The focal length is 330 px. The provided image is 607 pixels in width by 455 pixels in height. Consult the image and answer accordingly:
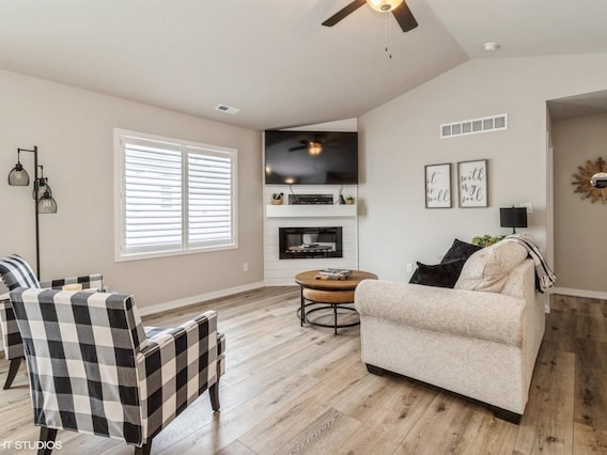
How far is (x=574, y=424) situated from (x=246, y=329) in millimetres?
2770

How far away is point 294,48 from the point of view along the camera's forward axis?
11.1 ft

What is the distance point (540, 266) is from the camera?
2.57 meters

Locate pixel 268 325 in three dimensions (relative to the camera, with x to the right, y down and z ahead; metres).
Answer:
(-0.38, 1.08, 3.69)

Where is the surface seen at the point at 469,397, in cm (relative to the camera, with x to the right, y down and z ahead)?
(106, 109, 208)

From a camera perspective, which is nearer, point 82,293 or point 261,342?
point 82,293

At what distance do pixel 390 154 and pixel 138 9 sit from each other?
12.2ft

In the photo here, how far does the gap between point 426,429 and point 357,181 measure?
13.3 ft

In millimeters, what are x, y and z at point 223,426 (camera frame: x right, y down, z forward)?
(-465, 1172, 1966)

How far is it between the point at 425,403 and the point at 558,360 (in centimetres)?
145

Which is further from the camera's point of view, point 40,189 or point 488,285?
point 40,189

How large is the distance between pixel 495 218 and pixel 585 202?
5.42ft

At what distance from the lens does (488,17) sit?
10.3 feet

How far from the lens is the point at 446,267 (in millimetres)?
2148

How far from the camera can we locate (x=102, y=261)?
3.82 metres

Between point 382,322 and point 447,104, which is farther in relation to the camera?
point 447,104

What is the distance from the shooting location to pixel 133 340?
57.0 inches

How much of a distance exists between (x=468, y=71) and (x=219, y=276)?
4.52m

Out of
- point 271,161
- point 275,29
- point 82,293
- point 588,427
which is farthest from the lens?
point 271,161

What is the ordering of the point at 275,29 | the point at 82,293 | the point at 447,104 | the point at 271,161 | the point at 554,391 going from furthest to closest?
1. the point at 271,161
2. the point at 447,104
3. the point at 275,29
4. the point at 554,391
5. the point at 82,293

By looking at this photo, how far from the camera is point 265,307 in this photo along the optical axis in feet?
14.4

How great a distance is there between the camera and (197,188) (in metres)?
4.69

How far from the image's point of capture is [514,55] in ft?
12.9
